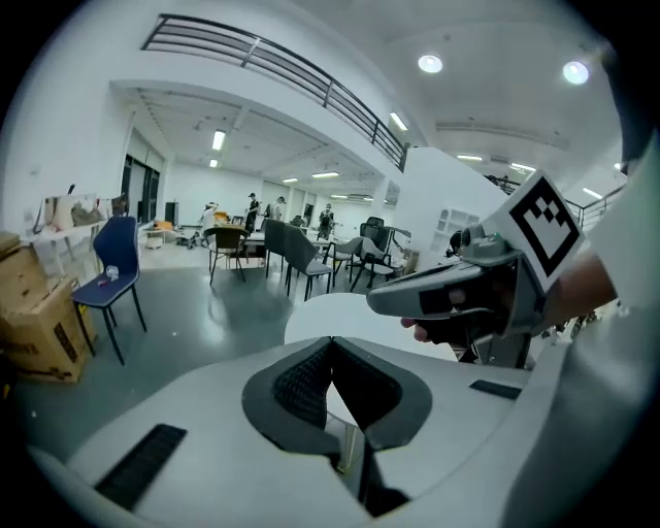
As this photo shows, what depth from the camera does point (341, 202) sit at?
23.088 feet

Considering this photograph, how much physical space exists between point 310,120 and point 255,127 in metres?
1.470

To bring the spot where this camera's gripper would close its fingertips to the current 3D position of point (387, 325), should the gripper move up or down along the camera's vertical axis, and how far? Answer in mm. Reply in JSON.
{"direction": "down", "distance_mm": 191}

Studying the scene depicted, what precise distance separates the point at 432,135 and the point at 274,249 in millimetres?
8134

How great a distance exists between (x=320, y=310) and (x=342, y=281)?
2315mm

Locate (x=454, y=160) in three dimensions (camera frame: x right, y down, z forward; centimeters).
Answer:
(347.9, -277.8, 327.9)

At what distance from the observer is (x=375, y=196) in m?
4.234

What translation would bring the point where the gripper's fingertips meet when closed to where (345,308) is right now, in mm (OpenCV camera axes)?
(51, 145, 482)

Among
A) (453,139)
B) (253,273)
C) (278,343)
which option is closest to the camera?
(278,343)

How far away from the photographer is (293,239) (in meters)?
1.534

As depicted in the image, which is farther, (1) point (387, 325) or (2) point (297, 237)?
(2) point (297, 237)

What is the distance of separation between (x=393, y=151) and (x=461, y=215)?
2.830 m

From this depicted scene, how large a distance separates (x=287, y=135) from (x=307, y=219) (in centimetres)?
394.3

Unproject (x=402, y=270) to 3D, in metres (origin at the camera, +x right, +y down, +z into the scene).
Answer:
(1.911, 0.327, 3.933)

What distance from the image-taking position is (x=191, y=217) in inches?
193.52

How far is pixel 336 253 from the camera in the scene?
100.82 inches

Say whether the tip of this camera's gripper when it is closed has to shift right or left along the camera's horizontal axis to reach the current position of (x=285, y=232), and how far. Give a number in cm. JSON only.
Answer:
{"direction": "left", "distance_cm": 49.9}

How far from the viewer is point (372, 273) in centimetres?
214.5

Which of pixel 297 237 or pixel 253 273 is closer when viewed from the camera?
pixel 297 237

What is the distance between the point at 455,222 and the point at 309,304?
4.533 meters

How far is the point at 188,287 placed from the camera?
1517mm

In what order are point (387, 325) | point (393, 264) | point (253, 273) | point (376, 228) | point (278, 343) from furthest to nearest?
point (393, 264) → point (376, 228) → point (253, 273) → point (278, 343) → point (387, 325)

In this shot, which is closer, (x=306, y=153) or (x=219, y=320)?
(x=219, y=320)

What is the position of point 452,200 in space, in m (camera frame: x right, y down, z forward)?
(3.269, -1.566, 3.445)

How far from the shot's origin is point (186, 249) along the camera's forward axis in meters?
3.340

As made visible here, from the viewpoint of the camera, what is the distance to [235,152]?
3.932 m

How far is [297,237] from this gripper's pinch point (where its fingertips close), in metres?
1.429
